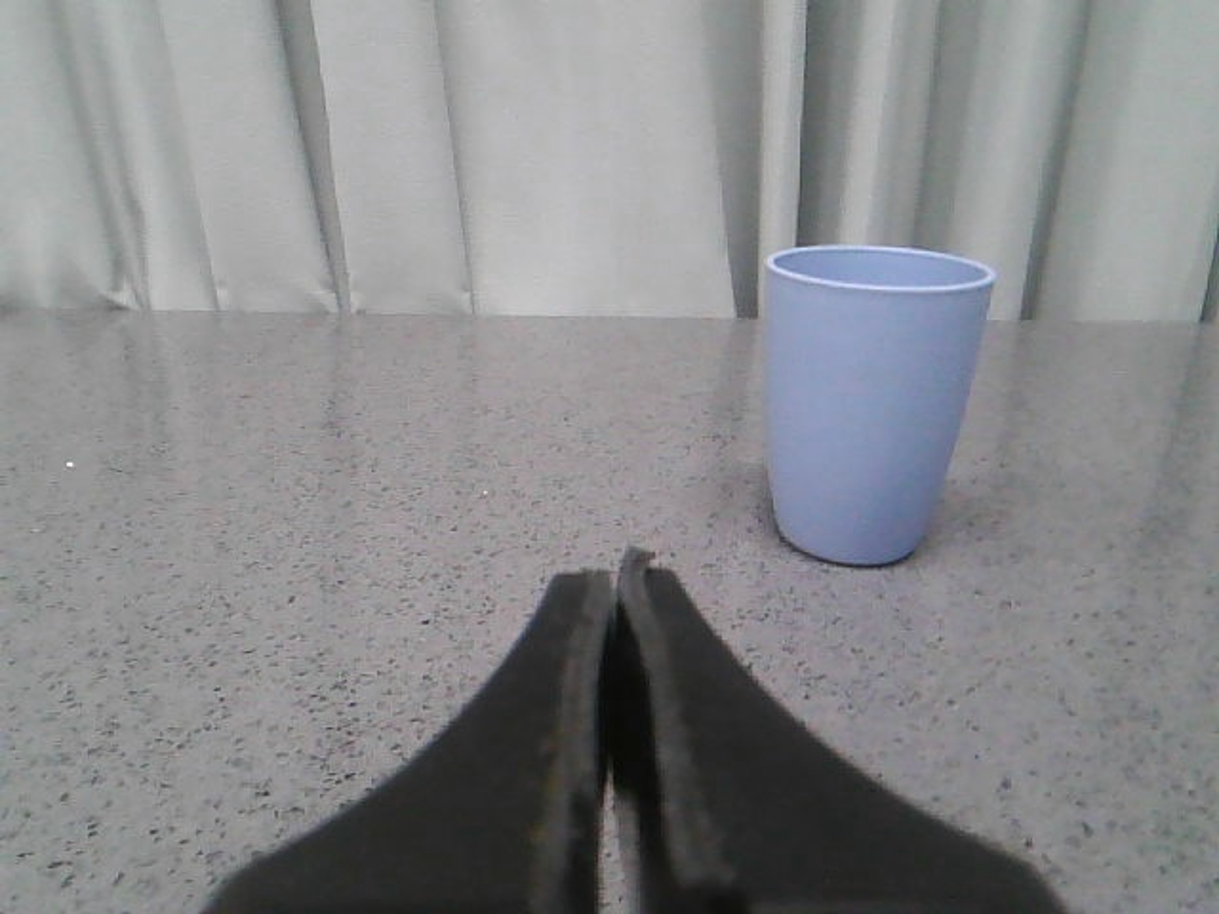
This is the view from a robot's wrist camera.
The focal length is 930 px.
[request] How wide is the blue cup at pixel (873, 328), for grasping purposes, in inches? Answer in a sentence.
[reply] For the blue cup at pixel (873, 328), the width is 2.6 in.
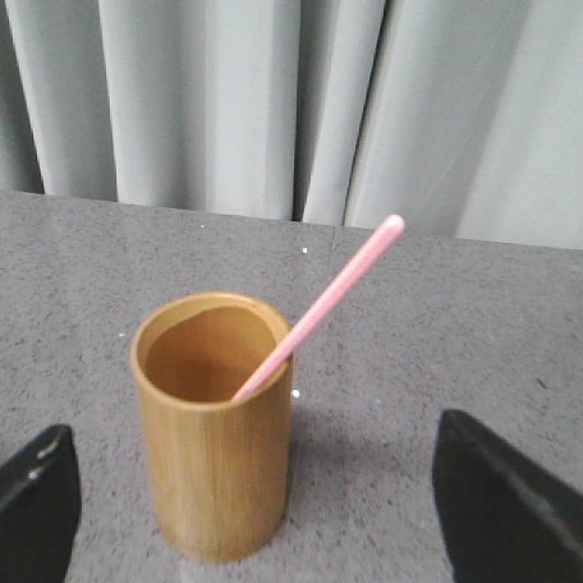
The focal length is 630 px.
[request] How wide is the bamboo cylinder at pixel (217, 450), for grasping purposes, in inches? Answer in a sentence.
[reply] For the bamboo cylinder at pixel (217, 450), the width is 2.9 in.
